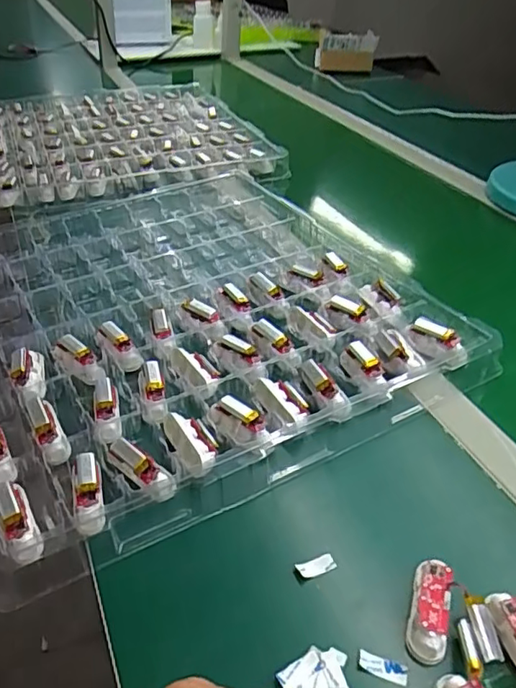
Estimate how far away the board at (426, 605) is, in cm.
33.5
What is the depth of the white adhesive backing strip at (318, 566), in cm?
36.7
